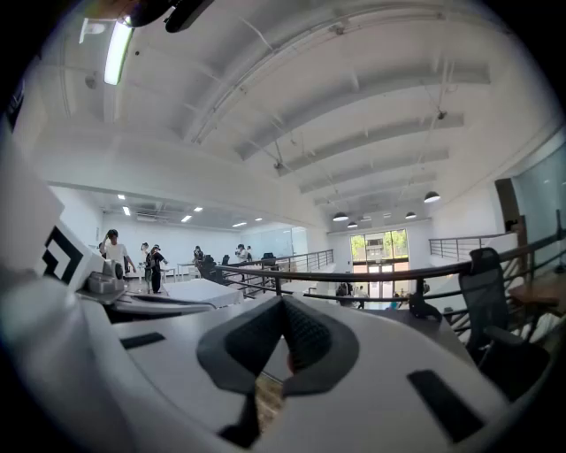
How far does point (172, 248) lie from the point of view of this shot? Tell me briefly.

That's 4.69 metres.

How far does point (325, 213) lie from the point of view of this shot? Tell me briefly.

That's 7.03 metres.

How far does point (374, 141) lie from the point of view of this shot? Tell me briefly.

That's 2.58 metres.

How far does point (382, 257) lie from the point of view of this shot? Tell me briefly.

That's 5.62 metres.

How far does point (350, 158) lie from the point of view of this shot? Tell me briefly.

That's 3.57 metres.

How far does point (363, 141) lie from the point of view of this shot? Tell me briefly.

That's 2.73 metres.

